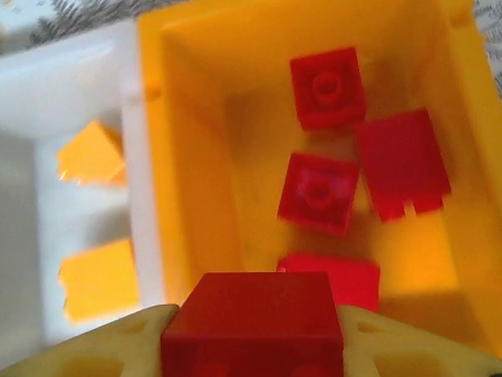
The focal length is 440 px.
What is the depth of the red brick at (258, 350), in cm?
7.1
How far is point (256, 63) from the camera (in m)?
0.208
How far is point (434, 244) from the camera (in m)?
0.203
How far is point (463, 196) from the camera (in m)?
0.166
